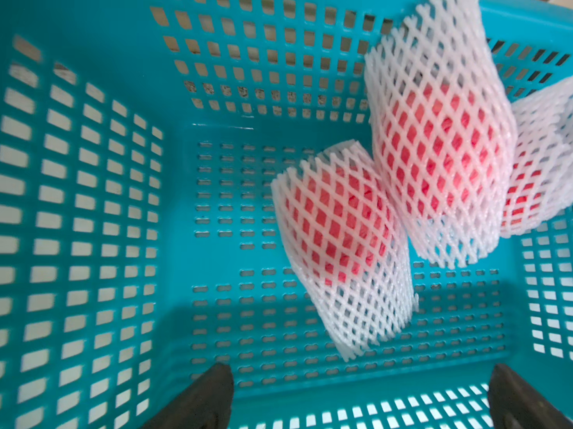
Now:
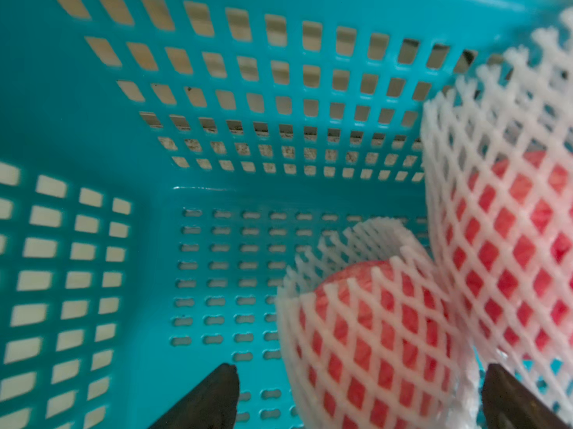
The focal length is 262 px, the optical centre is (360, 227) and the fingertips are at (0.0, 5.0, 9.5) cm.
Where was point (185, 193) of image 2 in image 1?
[200, 129]
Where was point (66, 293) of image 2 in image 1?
[130, 181]
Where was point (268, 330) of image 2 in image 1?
[265, 229]
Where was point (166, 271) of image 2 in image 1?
[188, 185]
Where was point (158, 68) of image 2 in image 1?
[191, 27]
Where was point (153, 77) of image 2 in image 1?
[187, 33]
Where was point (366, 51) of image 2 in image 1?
[323, 18]
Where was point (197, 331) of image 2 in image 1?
[214, 227]
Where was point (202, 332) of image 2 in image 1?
[217, 229]
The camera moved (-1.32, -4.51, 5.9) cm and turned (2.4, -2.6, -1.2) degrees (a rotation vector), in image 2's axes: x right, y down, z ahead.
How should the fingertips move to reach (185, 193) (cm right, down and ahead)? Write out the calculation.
In image 1: (200, 129)
Lens distortion: small, but non-square pixels can throw off triangulation
Depth ≈ 14.5 cm
Right of the camera = (x − centre x) × depth ÷ focal length = (185 − 360) × 14.5 ÷ 262 = -9.7 cm
Down from the camera = (y − centre y) × depth ÷ focal length = (193 − 227) × 14.5 ÷ 262 = -1.9 cm
From the fingertips = (right, down, depth) − fingertips = (-9.7, -1.9, 14.5) − (0.0, 5.0, 9.5) = (-9.7, -6.9, 5.0) cm
Is that point where the fingertips would close? no
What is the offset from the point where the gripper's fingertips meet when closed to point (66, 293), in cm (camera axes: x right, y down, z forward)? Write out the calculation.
In image 1: (130, 181)
Lens distortion: small, but non-square pixels can throw off triangulation
Depth ≈ 10.1 cm
Right of the camera ≈ -11.4 cm
Down from the camera ≈ 2.4 cm
From the fingertips = (right, down, depth) − fingertips = (-11.4, 2.4, 10.1) − (0.0, 5.0, 9.5) = (-11.4, -2.6, 0.6) cm
Is that point where the fingertips would close? no
